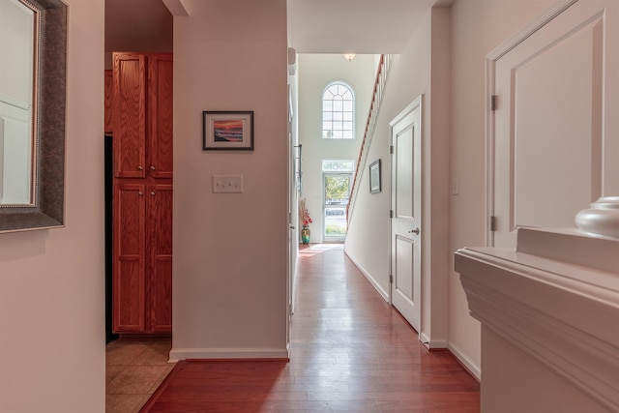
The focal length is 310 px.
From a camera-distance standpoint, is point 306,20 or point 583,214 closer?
point 583,214

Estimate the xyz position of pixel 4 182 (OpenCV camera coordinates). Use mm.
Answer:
(-797, -63, 808)

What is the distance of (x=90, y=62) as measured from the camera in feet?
3.82

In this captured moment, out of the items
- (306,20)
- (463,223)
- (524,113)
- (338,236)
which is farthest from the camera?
(338,236)

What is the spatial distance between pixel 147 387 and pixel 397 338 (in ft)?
6.19

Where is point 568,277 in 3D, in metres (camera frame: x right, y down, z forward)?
(0.29, 0.08, 0.35)

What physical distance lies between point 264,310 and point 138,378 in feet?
2.96

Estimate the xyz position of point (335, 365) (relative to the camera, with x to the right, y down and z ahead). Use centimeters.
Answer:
(18, 112, 219)

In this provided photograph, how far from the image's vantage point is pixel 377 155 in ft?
13.5

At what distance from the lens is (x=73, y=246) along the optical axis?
1094 mm

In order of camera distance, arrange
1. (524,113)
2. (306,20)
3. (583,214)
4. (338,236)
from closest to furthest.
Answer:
(583,214)
(524,113)
(306,20)
(338,236)

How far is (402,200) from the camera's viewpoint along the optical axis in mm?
3062

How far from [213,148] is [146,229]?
2.78ft

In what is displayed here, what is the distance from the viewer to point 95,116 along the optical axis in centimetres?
120

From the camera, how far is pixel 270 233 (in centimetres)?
227

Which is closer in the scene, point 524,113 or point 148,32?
point 524,113

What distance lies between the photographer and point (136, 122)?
2.38 m

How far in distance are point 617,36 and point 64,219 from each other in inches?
79.6

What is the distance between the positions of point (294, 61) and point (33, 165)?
7.64 ft

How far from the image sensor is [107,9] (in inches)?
94.0

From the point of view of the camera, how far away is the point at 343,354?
7.68ft

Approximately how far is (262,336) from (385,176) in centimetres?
232

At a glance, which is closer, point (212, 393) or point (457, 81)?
point (212, 393)
